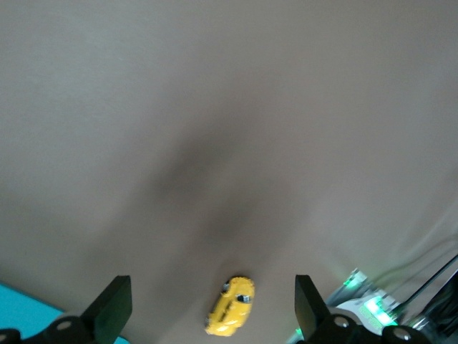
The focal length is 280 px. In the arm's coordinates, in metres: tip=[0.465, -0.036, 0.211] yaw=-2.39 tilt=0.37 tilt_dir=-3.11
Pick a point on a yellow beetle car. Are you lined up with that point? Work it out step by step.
Yellow beetle car: at (230, 307)
Going straight down, the gripper lands at: (176, 173)
Offset right in the picture ~ 0.060 m
Offset up in the picture ~ -0.212 m
Picture right, in the arm's axes = (cos(yaw), sin(yaw)) = (cos(-2.39), sin(-2.39)) = (-0.731, -0.683)
Picture up, in the arm's axes = (-sin(yaw), cos(yaw)) = (0.683, -0.731)
Move = offset right * picture right + offset up * picture up = 0.060 * (-0.731, -0.683) + (-0.212) * (0.683, -0.731) = (-0.189, 0.114) m
New position = tip + move = (0.465, -0.036) + (-0.189, 0.114) = (0.276, 0.078) m
Distance to move = sqrt((-0.189)**2 + 0.114**2) = 0.221 m
Lined up (within 0.02 m)? 0.221 >= 0.02, so no
